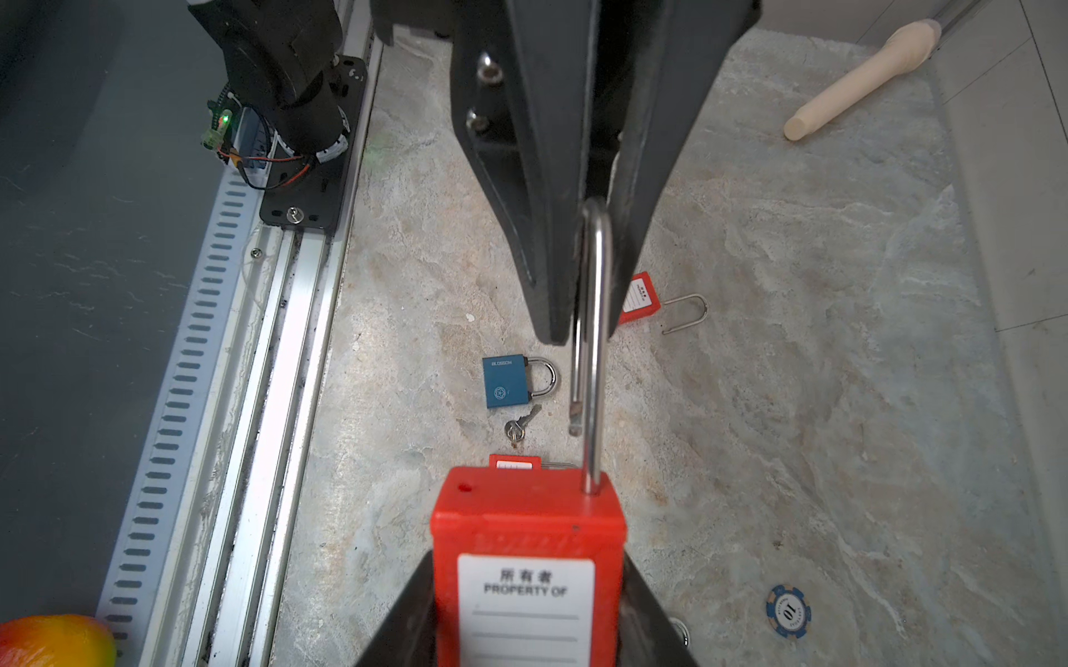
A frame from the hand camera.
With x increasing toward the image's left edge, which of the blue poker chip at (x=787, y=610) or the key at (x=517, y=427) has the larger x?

the key

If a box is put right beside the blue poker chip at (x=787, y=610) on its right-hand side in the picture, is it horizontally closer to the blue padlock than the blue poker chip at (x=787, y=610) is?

no

